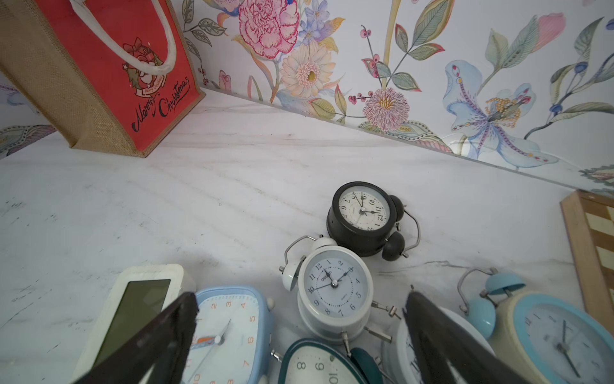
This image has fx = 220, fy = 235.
1. What's the distance to the black twin-bell clock at (362, 216) from the camera position in cm? Answer in JSON.
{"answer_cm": 27.5}
2. Let me know the depth of the whitish strap handle at (171, 54). (in cm) Answer in JSON.
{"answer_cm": 42.2}
3. Given the teal clock at (315, 365) and the white twin-bell clock at (333, 288), return the one closer to the camera. Answer in JSON.
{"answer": "teal clock"}
4. I'd like the distance from the camera to the pale-blue square clock at (229, 328). (in cm) Answer in JSON.
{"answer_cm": 20.9}
